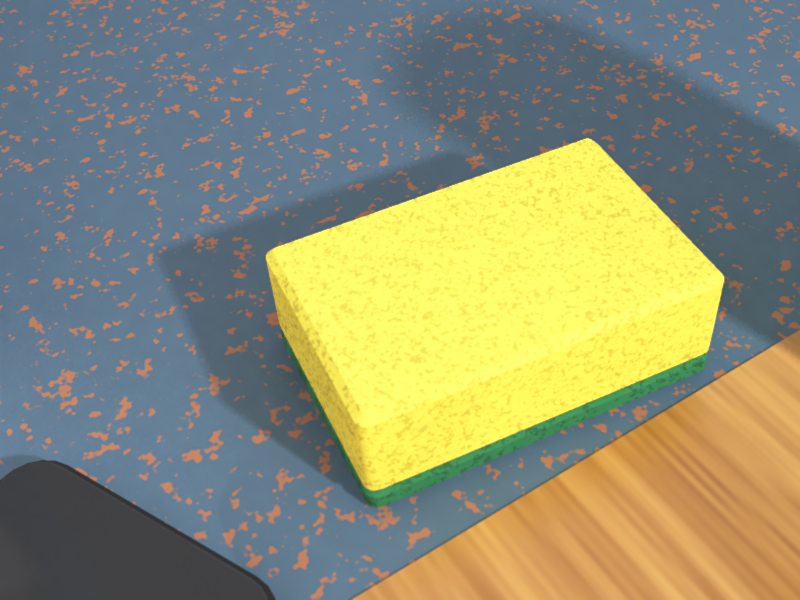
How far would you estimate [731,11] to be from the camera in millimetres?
380

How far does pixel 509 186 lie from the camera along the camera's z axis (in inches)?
10.77

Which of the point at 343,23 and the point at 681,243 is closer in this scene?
the point at 681,243

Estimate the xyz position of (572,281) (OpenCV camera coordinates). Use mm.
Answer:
(39, -4, 250)

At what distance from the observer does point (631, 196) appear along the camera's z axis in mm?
268

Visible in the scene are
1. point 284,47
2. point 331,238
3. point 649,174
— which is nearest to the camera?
point 331,238

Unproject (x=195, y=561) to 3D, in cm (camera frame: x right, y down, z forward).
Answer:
(-4.4, 5.6, 23.4)

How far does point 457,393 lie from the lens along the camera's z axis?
0.233 m

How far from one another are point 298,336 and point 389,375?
33mm

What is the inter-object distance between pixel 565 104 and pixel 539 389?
134 mm

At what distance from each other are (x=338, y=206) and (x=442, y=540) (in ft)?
0.381

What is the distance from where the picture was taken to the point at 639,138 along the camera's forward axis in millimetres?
336

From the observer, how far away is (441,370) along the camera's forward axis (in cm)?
23.4

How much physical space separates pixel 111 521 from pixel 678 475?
0.128 metres

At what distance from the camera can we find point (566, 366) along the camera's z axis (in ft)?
0.801

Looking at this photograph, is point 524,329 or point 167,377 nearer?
point 524,329

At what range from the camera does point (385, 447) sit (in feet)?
0.771

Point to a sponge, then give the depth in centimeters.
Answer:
(490,316), 24.4 centimeters
